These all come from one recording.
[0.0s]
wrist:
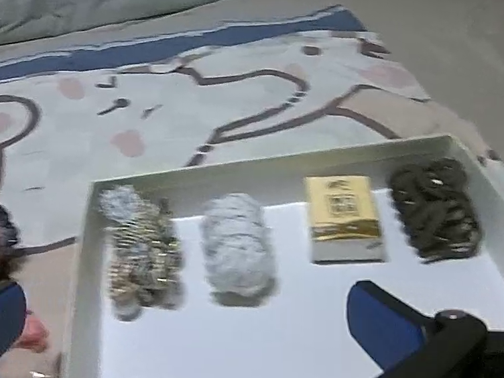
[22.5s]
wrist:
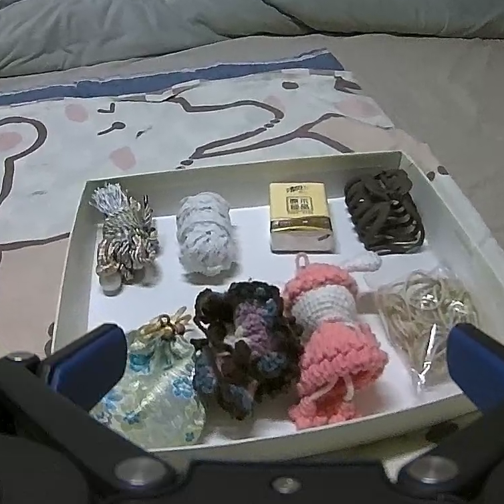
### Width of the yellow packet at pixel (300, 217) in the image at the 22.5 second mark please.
5.3cm

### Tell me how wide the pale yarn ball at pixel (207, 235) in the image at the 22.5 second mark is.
4.9cm

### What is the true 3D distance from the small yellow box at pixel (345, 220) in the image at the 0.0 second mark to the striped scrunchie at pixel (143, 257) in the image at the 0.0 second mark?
15.1cm

